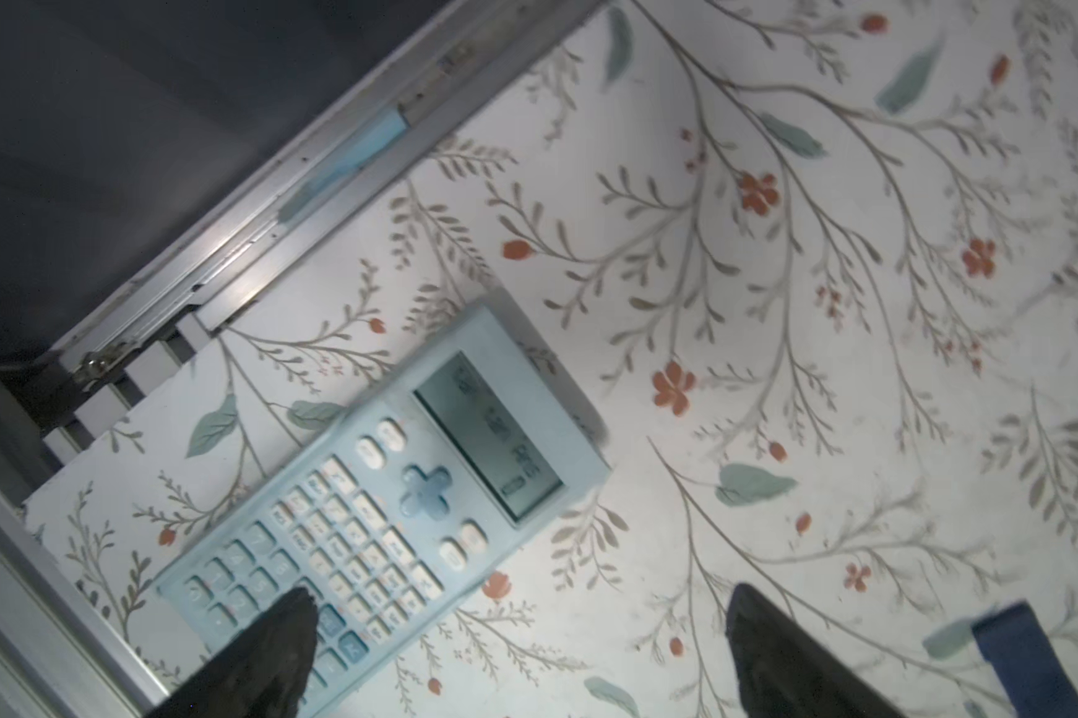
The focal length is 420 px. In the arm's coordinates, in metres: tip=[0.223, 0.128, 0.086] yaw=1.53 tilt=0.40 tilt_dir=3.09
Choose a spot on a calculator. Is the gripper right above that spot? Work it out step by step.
Calculator: at (455, 457)
Spot straight below the gripper: (511, 507)
Gap right in the picture ≈ -0.021 m
Gap up in the picture ≈ 0.017 m
Picture right, in the arm's axes = (cos(yaw), sin(yaw)) = (cos(1.53), sin(1.53)) = (0.041, 0.999)
Picture up, in the arm's axes = (-sin(yaw), cos(yaw)) = (-0.999, 0.041)
Move = gap right · picture right + gap up · picture up = -0.021 · (0.041, 0.999) + 0.017 · (-0.999, 0.041) = (-0.018, -0.020) m
New position = tip + move = (0.223, 0.128) + (-0.018, -0.020) = (0.205, 0.108) m
Distance to move = √((-0.018)² + (-0.020)²) = 0.027 m
Lined up (within 0.02 m)? 0.027 ≥ 0.02, so no
